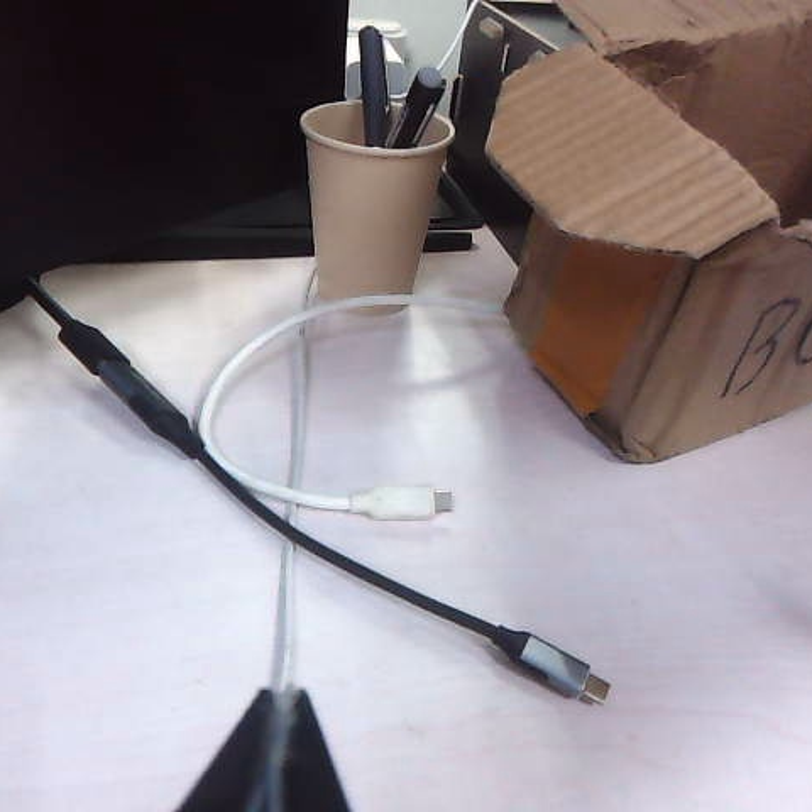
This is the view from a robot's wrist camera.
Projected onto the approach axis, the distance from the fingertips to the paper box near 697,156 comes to 18.5 centimeters.
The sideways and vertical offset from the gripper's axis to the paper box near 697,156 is 11.2 centimeters to the right and 3.1 centimeters up.
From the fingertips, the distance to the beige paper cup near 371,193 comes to 29.9 centimeters.
